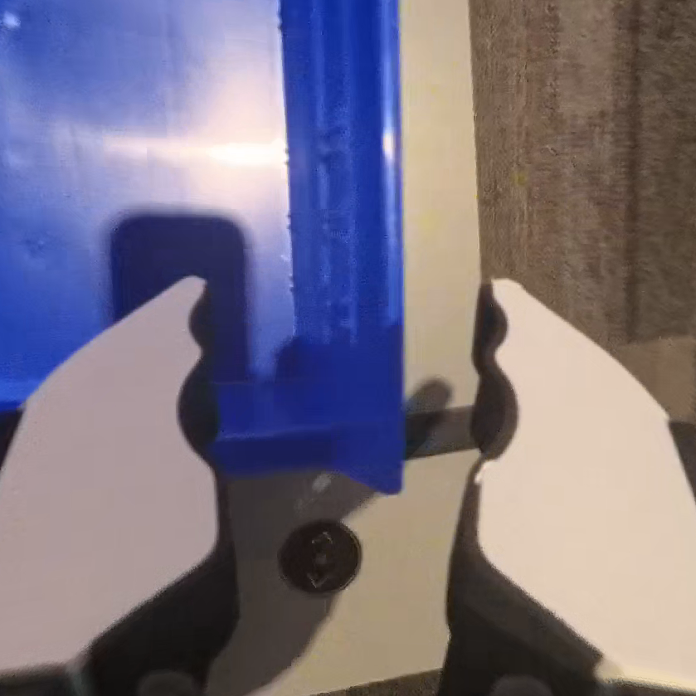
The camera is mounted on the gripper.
The 3D distance between the surface at (125, 353) and the surface at (574, 216) comes to 105.2 cm.
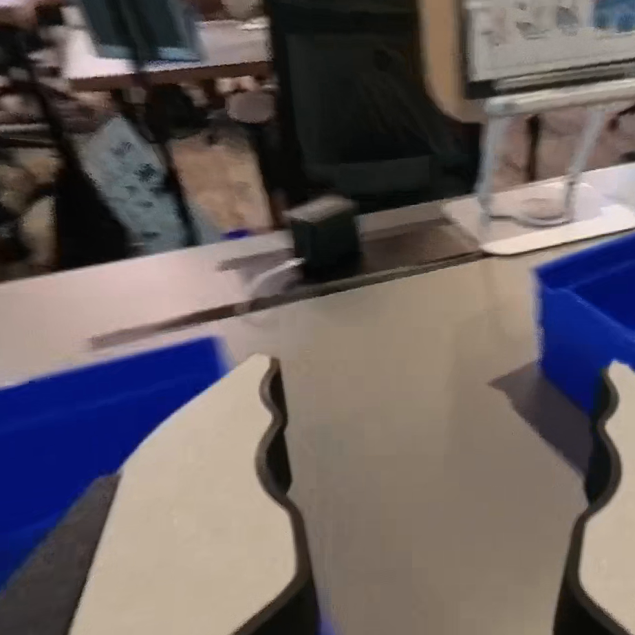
The 3D distance between the surface at (592, 64) and the surface at (536, 508) comes to 49.1 cm.
